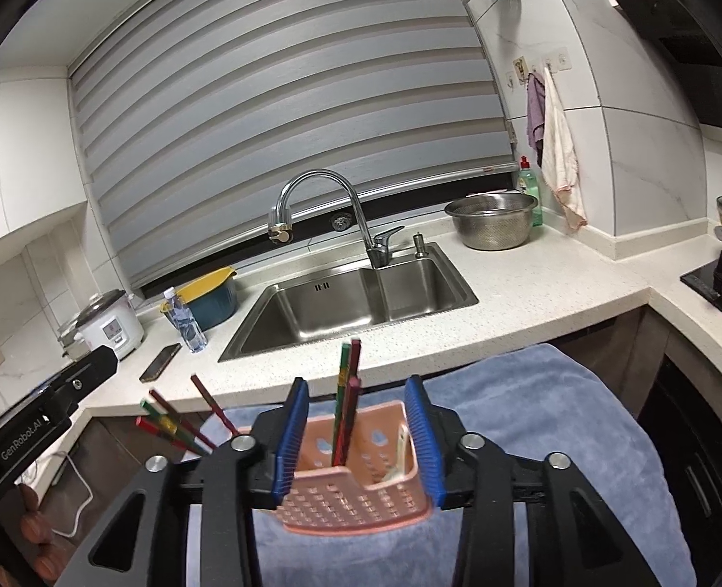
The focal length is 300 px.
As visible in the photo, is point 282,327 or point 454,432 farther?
point 282,327

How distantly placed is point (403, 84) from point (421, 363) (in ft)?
2.82

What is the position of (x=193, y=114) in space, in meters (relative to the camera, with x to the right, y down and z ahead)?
(-0.598, -0.658, 0.815)

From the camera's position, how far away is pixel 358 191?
3.133ft

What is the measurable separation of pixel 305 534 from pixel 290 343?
0.70 m

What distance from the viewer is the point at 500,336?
43.9 centimetres

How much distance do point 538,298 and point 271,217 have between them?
64.1 centimetres

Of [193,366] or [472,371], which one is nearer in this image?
[472,371]

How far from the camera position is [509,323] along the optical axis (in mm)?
458

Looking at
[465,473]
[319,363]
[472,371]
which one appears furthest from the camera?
[319,363]

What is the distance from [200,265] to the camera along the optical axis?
1.09 m

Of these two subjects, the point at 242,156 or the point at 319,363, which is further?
the point at 242,156

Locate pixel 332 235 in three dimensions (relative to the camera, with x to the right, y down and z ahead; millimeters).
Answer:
(-100, -205, 1036)

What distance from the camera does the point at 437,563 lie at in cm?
19.8

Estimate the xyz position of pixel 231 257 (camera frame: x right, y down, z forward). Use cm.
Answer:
(-50.0, -14.4, 108.5)

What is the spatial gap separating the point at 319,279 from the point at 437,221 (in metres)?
0.43

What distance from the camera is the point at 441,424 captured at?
8.6cm

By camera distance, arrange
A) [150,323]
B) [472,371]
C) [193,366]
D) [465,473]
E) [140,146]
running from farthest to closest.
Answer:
[150,323]
[140,146]
[193,366]
[472,371]
[465,473]

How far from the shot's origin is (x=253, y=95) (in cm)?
80.4

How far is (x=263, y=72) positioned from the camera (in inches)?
30.24

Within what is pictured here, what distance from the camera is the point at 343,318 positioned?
0.98 meters

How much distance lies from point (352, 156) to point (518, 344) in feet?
2.49

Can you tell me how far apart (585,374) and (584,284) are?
217mm
